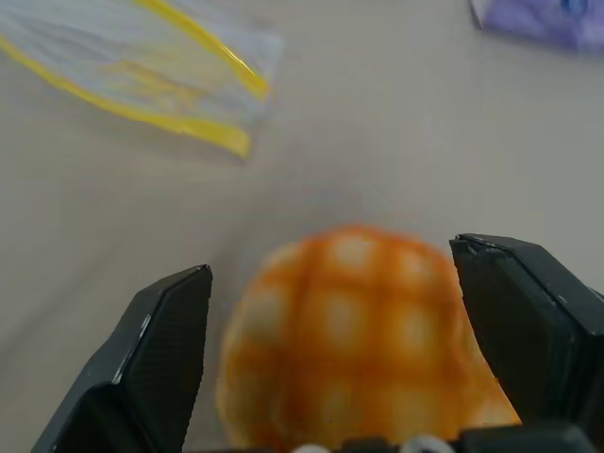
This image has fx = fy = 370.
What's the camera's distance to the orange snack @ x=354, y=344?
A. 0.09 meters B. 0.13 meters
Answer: A
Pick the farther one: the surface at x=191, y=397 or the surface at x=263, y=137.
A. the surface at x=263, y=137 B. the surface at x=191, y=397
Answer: A
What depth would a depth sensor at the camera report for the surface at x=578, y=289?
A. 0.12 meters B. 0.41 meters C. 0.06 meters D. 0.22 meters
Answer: C
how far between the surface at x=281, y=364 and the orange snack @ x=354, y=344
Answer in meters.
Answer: 0.02 meters
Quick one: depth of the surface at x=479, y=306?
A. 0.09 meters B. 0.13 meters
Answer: A
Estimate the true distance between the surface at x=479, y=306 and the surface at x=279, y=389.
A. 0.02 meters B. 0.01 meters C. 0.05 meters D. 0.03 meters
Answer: C
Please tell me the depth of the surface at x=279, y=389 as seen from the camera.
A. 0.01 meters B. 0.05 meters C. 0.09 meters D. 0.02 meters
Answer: C
